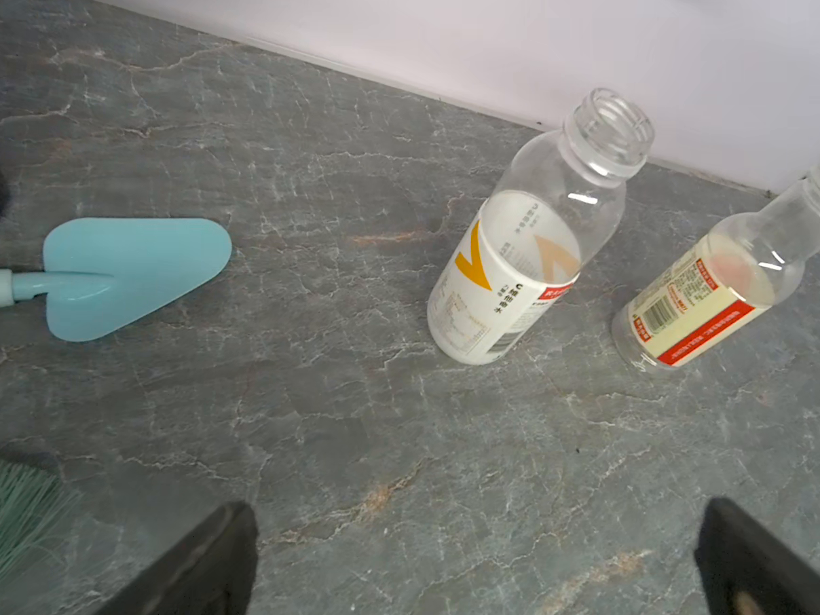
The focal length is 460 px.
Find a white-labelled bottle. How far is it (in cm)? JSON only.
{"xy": [550, 214], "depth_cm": 22.1}
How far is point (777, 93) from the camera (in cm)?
60.5
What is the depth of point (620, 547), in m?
0.29
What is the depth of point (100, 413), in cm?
22.3
